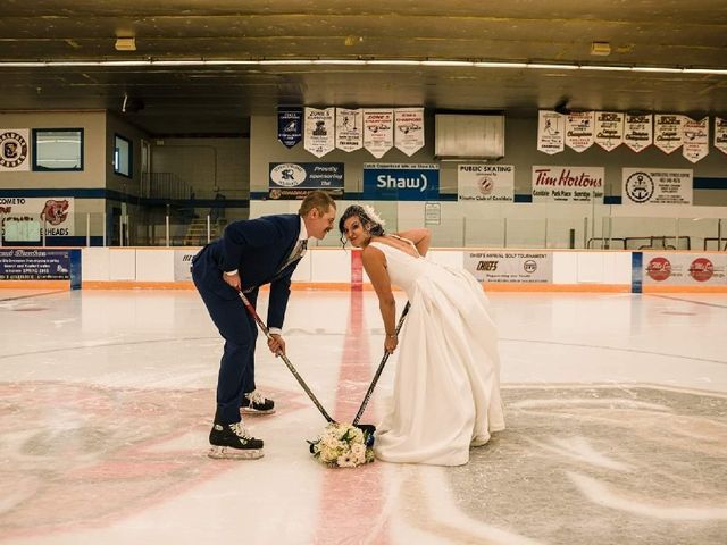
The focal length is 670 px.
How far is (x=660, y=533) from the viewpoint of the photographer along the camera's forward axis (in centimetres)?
232

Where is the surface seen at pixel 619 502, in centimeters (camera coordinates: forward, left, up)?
(262, -100, -89)

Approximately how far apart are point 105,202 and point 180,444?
17.6 metres

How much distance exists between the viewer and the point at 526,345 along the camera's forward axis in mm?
6969

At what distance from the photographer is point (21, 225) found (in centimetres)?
1570

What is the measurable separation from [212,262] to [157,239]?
13.9m

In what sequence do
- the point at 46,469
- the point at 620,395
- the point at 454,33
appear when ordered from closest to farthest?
the point at 46,469 → the point at 620,395 → the point at 454,33

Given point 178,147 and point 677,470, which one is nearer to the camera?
point 677,470

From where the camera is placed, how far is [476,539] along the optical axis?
7.38 feet

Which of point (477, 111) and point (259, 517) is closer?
point (259, 517)

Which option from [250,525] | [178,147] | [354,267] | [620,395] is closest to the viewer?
[250,525]

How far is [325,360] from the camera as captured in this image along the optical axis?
595 centimetres

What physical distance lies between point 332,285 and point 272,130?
6743mm

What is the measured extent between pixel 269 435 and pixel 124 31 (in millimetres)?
10516

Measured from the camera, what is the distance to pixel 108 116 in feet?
64.4

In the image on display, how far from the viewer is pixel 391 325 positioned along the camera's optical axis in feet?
11.0

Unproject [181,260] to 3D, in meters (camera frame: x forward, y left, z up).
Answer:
(15.59, 4.23, 0.28)

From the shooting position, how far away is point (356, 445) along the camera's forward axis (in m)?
3.02

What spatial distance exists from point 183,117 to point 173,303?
429 inches

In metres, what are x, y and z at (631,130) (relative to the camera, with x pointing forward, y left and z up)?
(18.00, -7.16, 3.82)

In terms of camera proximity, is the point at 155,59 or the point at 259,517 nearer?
the point at 259,517

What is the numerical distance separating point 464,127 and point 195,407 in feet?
51.6

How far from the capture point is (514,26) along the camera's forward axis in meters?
11.5
